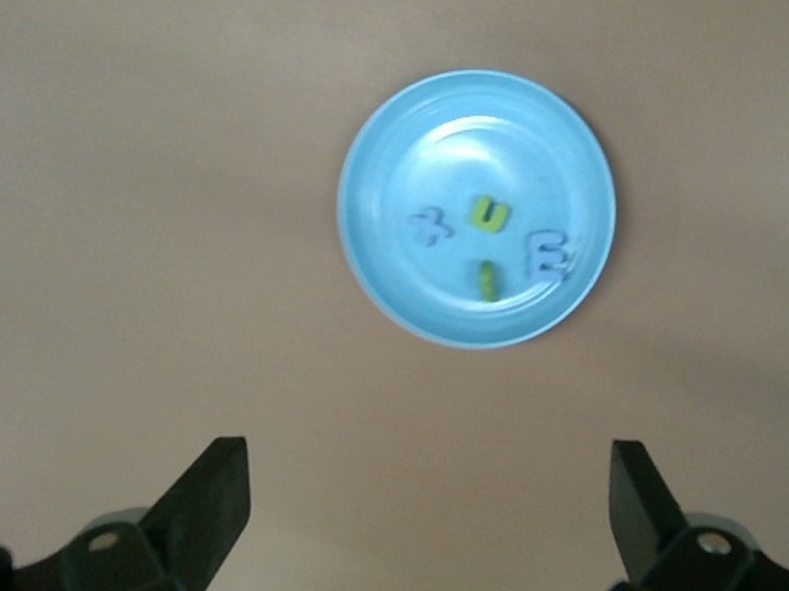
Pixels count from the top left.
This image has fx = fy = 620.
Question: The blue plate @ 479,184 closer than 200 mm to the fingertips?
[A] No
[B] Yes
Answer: [A]

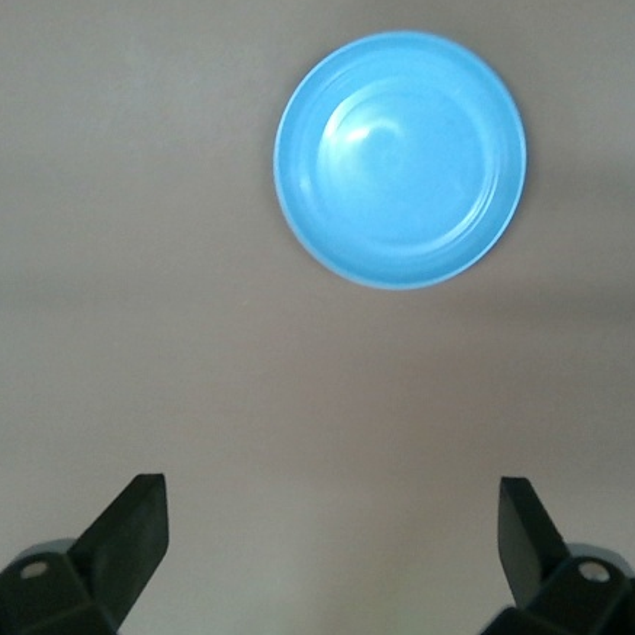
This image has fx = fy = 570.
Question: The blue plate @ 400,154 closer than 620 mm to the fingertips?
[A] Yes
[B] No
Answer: [A]

